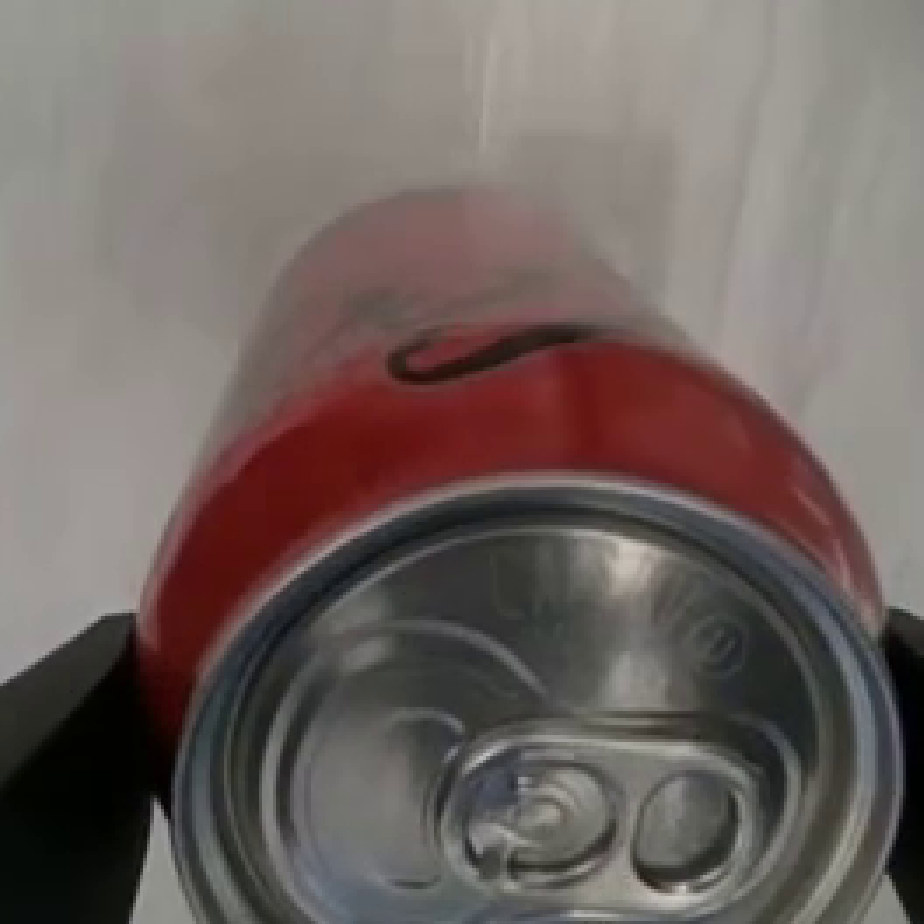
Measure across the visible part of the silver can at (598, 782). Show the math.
True span ≈ 5.4 cm
Opposite edges: (176, 782), (897, 782)
Span in the image = 897 - 176 = 721 px
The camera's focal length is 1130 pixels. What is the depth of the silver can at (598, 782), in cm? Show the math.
Depth = focal length × true span / span in the image = 1130 × 5.4 / 721 = 8.5 cm
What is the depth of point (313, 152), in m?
0.187
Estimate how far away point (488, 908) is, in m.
0.086
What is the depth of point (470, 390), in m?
0.084
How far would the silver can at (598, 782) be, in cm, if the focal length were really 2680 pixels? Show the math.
Depth = focal length × true span / span in the image = 2680 × 5.4 / 721 = 20.1 cm
